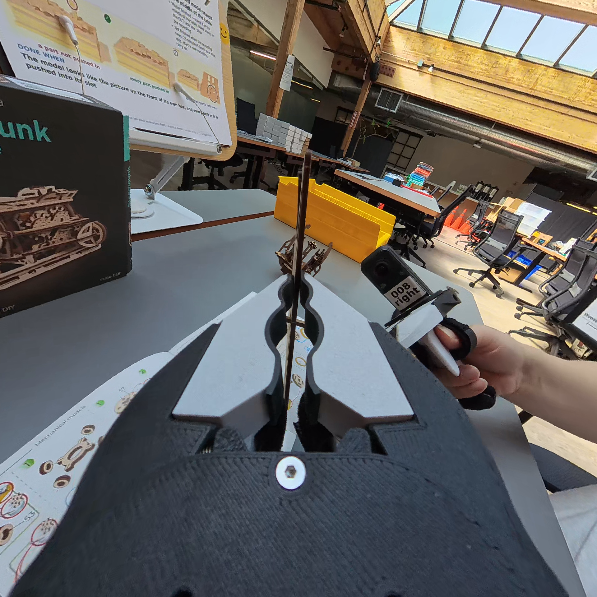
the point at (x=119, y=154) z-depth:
0.23 m.
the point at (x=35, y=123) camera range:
0.17 m.
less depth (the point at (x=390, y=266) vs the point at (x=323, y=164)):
The point at (x=390, y=266).
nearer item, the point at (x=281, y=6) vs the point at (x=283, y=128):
The point at (x=283, y=128).
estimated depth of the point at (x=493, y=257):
3.27 m.
